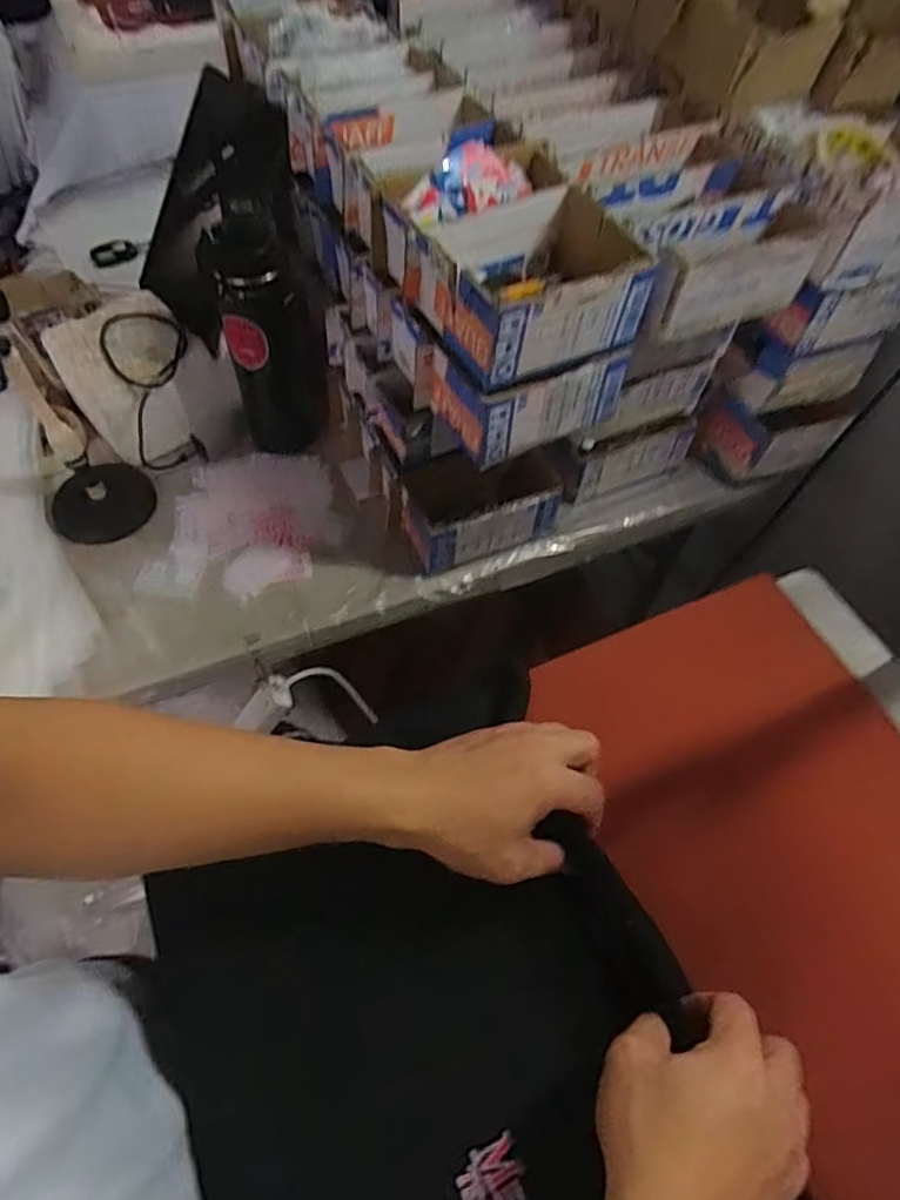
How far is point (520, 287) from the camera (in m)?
0.541
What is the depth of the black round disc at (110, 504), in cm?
79.2
